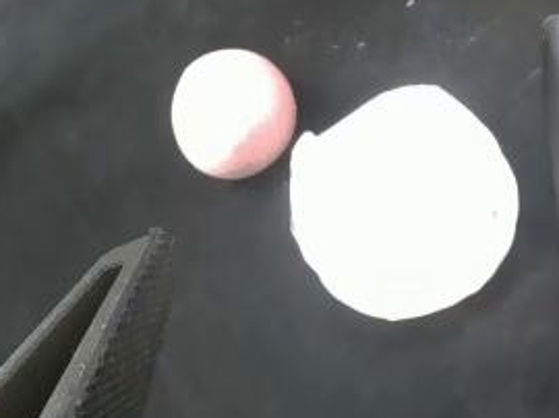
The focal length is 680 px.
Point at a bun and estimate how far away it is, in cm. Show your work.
Pixel: (234, 114)
Edge pixels: (234, 48), (234, 178)
Span in the image = 178 - 48 = 130 px
Real span ≈ 6.8 cm
Depth = focal length * real span / span in the image = 680 * 6.8 / 130 = 35.6 cm
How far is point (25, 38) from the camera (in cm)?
50.9
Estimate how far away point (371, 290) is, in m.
0.308
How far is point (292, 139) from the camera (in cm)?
37.6
